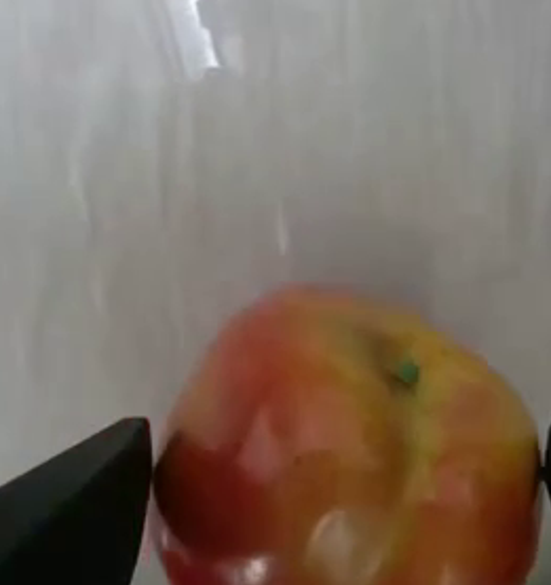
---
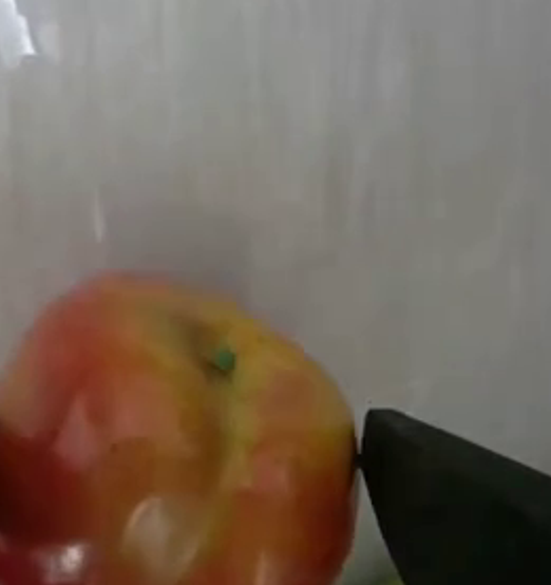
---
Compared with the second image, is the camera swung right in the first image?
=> no
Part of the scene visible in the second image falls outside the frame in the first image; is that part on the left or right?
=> right
